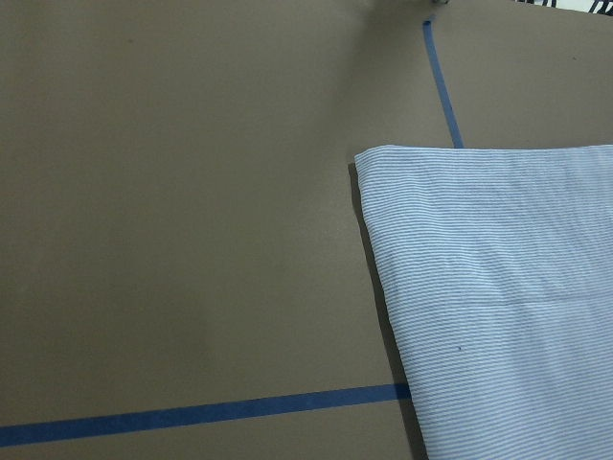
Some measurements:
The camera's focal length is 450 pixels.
Q1. Where along the depth axis is the surface at (191, 400), counting from the camera?
A1. 255 mm

Q2. Where along the depth axis is the surface at (227, 321), counting from the camera?
A2. 277 mm

Q3. Where along the depth axis is the surface at (102, 398), counting from the camera?
A3. 244 mm

